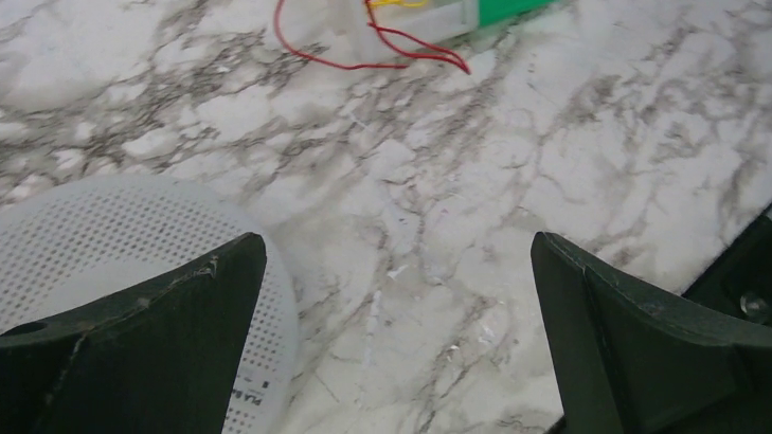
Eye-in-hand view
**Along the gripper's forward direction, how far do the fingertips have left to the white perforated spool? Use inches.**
Roughly 2.8 inches.

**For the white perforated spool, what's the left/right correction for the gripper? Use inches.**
7.2 inches to the left.

